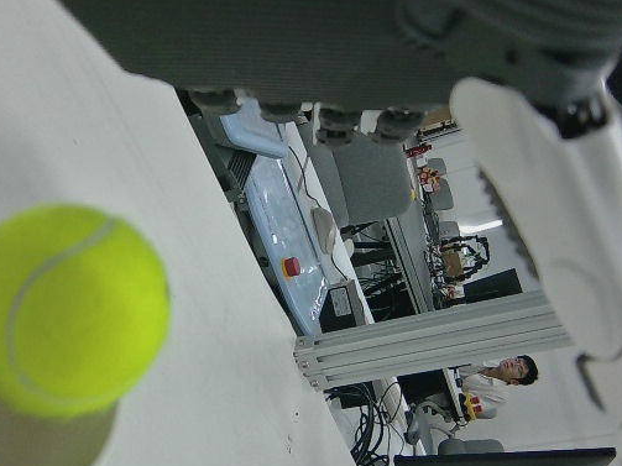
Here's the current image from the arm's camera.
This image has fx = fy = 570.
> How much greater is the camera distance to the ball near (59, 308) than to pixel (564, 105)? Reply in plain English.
Seen from the camera, the ball near (59, 308) lies further off than pixel (564, 105) by about 3.1 inches.
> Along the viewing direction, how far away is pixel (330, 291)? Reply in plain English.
The camera sees pixel (330, 291) at a depth of 43.0 inches.
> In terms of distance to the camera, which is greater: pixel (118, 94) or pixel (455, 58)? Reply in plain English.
Of pixel (118, 94) and pixel (455, 58), the more remote from the camera is pixel (118, 94).
